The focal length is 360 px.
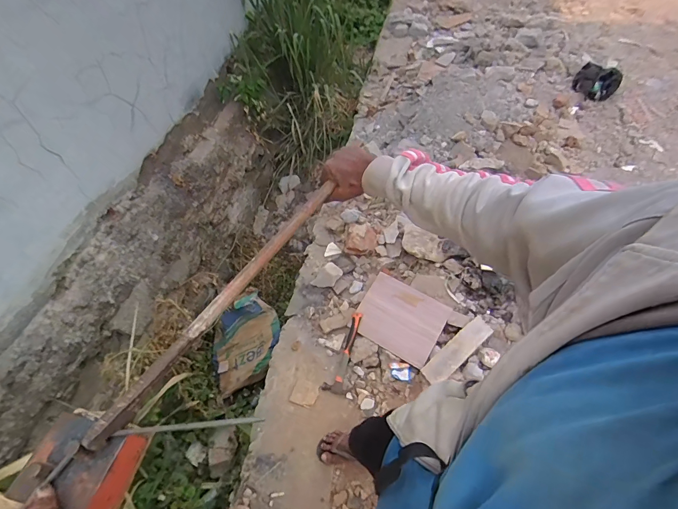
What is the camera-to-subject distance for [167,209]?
67.26 inches

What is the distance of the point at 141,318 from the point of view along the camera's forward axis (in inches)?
61.65

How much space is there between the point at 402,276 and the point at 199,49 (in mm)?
1530

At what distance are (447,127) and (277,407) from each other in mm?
1666

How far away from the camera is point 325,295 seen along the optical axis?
5.480 feet

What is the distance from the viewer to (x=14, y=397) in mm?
1137

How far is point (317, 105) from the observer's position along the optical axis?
2.355m

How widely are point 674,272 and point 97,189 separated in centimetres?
168.6

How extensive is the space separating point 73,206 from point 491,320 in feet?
5.507

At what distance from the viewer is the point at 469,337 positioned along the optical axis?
4.592 feet

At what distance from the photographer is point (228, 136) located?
2.090 meters

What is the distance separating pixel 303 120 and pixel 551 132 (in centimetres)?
163.0

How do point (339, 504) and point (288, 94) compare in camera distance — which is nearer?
point (339, 504)

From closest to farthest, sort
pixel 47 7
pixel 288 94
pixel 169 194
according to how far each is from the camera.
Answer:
pixel 47 7
pixel 169 194
pixel 288 94

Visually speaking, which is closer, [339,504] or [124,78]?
[339,504]

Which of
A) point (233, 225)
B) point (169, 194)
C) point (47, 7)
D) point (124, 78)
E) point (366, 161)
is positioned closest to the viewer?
point (366, 161)

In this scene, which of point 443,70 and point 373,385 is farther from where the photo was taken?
point 443,70

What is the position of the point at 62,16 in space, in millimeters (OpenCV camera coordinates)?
(-903, -777, 1166)

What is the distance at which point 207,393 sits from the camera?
1791mm

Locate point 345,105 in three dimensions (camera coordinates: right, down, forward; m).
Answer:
(0.048, -1.106, 2.656)

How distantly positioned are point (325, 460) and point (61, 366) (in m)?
0.982

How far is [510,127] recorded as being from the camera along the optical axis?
216.8cm

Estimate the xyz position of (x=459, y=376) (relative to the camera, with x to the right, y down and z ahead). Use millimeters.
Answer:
(452, 459, 1356)
